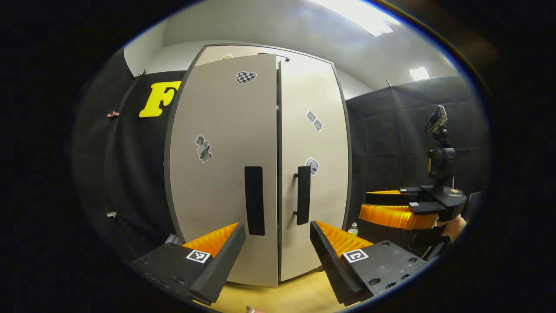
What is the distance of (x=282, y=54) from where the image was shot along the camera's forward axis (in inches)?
15.11

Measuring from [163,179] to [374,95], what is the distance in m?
1.823

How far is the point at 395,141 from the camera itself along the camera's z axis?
2.704 feet

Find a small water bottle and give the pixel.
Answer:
(355, 228)

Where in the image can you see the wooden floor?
(299, 295)

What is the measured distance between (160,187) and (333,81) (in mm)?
1101

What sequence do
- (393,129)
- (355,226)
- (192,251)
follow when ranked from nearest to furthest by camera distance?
1. (192,251)
2. (355,226)
3. (393,129)

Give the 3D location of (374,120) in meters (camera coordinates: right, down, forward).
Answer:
(0.885, -0.405, 0.993)

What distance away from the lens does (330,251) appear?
0.256 ft

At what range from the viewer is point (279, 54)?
0.378 m

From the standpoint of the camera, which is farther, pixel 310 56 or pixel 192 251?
pixel 310 56

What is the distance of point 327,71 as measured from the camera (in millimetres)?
440

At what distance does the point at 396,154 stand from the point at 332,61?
1727mm

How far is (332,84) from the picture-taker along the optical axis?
43.1cm

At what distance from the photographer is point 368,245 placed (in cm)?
7.3

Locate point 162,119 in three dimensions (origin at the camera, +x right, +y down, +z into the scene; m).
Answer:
(-0.728, -0.288, 0.619)

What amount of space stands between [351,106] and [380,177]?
84.6 centimetres

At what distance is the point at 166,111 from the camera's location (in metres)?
0.629

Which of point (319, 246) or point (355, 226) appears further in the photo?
point (355, 226)
